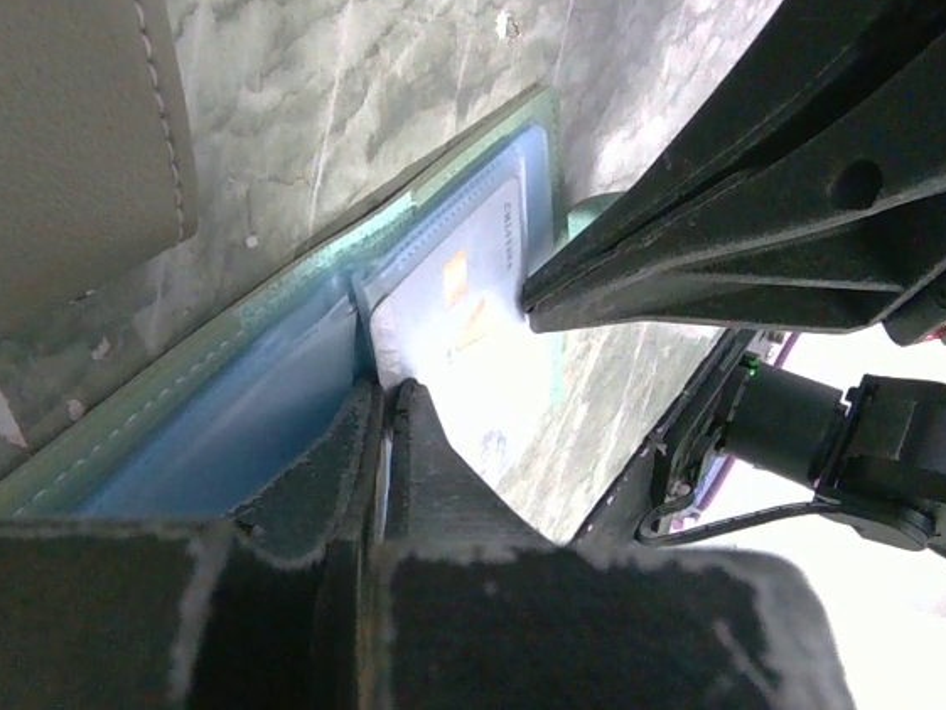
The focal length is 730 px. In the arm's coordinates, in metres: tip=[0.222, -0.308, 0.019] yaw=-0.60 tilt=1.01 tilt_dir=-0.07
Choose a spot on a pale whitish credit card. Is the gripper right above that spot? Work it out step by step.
Pale whitish credit card: at (456, 339)
Where the gripper would land: (362, 381)
Gap right in the picture ≈ 0.020 m
Gap up in the picture ≈ 0.005 m
Picture right, in the arm's axes = (cos(yaw), sin(yaw)) = (cos(-0.60), sin(-0.60)) = (0.825, -0.565)
Picture up, in the arm's axes = (-sin(yaw), cos(yaw)) = (0.565, 0.825)
Move = gap right × picture right + gap up × picture up = 0.020 × (0.825, -0.565) + 0.005 × (0.565, 0.825) = (0.019, -0.007) m
Goal = tip + move = (0.222, -0.308) + (0.019, -0.007) = (0.241, -0.315) m
Length of the move = √(0.019² + (-0.007)²) = 0.02025 m
Lined up (within 0.02 m)? 0.02025 ≥ 0.02, so no
